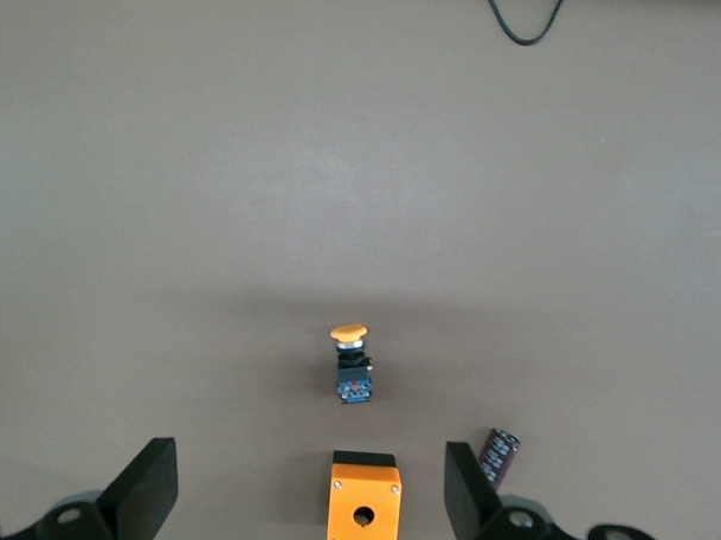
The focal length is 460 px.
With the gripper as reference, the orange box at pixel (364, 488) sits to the right.
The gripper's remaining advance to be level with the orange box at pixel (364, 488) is 0.28 meters.
